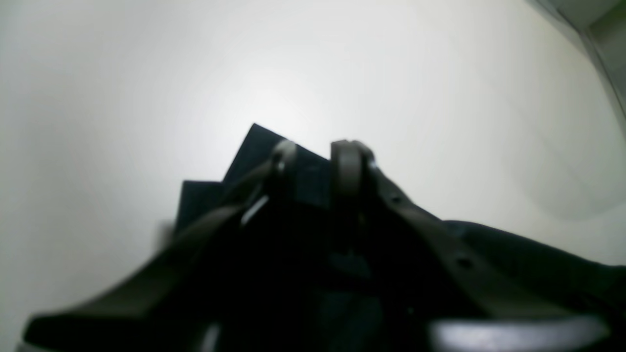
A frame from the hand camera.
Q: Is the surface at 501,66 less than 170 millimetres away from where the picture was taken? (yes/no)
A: No.
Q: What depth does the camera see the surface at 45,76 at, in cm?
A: Approximately 11.8 centimetres.
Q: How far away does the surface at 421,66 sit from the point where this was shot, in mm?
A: Approximately 244 millimetres.
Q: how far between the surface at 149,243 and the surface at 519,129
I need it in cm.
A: Approximately 33.1 centimetres.
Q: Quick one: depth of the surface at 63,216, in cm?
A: Approximately 10.2 centimetres.
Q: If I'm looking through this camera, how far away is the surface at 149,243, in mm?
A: Approximately 110 millimetres.
